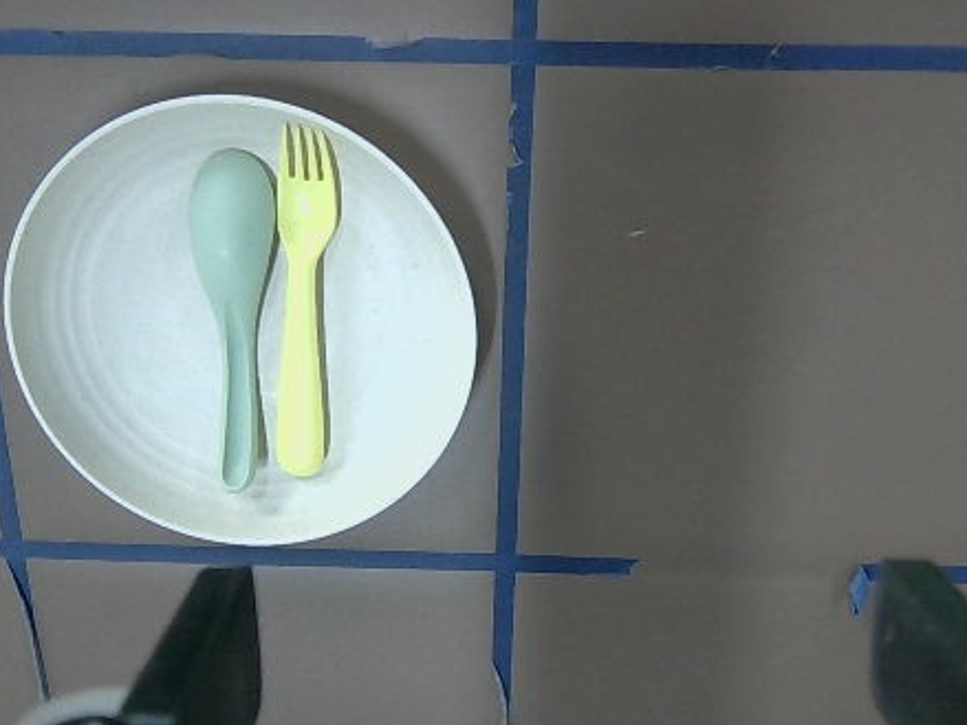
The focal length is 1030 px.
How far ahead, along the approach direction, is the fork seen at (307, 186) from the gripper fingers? About 271 mm.
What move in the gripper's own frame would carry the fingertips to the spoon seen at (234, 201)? 121 mm to the left, 38 mm up and 269 mm forward to get there.
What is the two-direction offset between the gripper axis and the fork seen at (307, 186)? In the gripper's frame, pointing the fingers straight at the fork seen at (307, 186) calls for a shift of 91 mm to the left and 44 mm up.
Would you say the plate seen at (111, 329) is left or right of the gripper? It's left for the plate seen at (111, 329).
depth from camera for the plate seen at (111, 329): Roughly 450 mm from the viewpoint.
